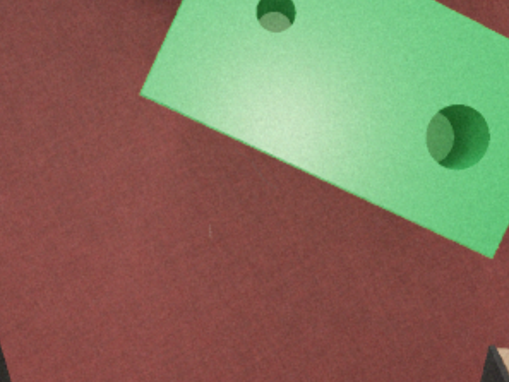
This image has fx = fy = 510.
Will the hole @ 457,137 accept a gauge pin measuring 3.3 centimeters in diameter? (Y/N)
N
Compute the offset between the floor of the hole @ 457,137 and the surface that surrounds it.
2.6 centimeters
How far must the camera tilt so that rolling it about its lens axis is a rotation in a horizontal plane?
6 deg
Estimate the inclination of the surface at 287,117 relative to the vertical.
90 deg
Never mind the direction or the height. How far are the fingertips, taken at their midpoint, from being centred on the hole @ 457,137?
7.3 centimeters
